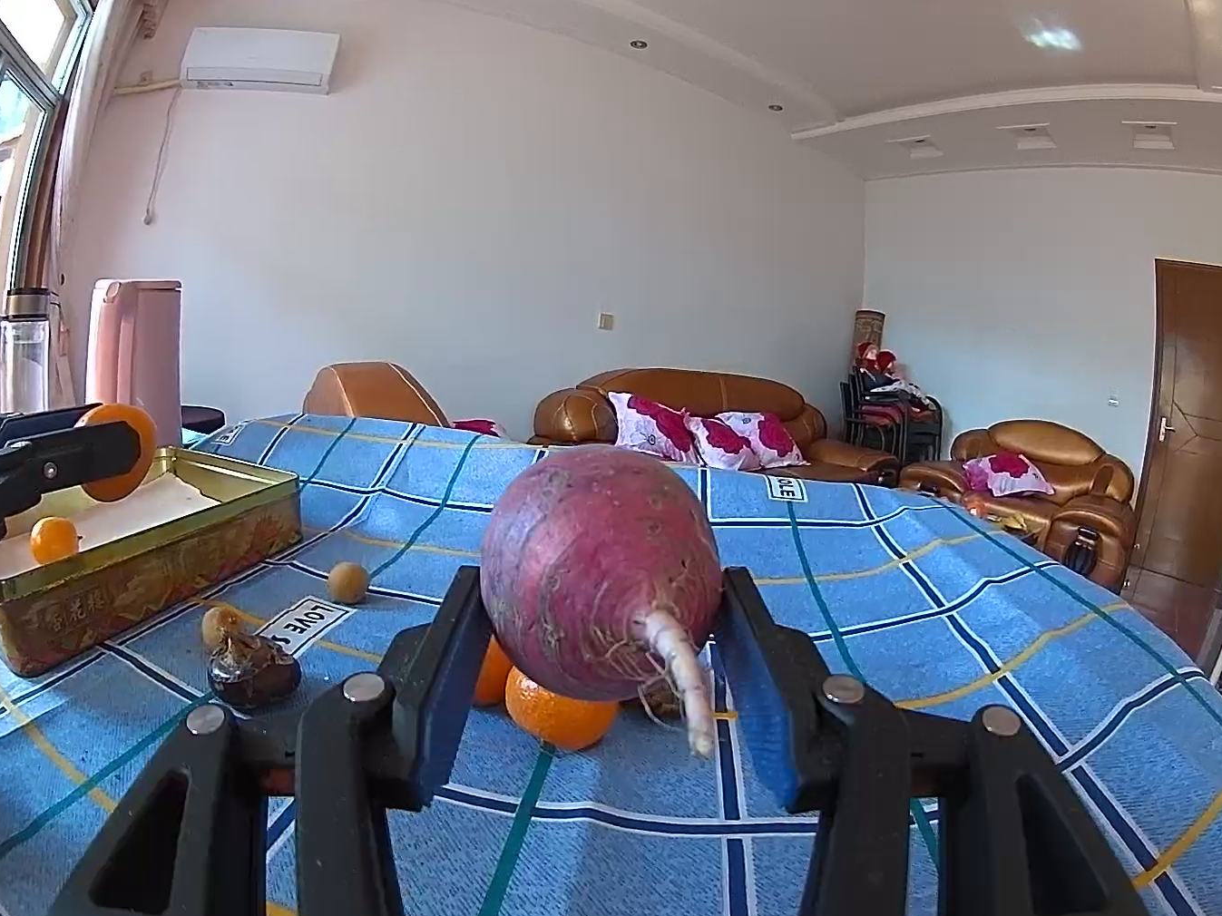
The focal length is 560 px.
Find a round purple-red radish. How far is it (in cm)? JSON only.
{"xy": [600, 554], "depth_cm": 9.2}
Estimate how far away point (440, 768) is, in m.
0.071
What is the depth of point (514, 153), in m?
2.707
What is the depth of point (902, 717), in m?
0.064
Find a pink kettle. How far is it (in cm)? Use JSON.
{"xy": [136, 312], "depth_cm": 43.9}
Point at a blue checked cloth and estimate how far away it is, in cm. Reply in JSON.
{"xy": [620, 865], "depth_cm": 14.4}
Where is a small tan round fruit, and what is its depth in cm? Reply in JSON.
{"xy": [347, 582], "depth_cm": 31.0}
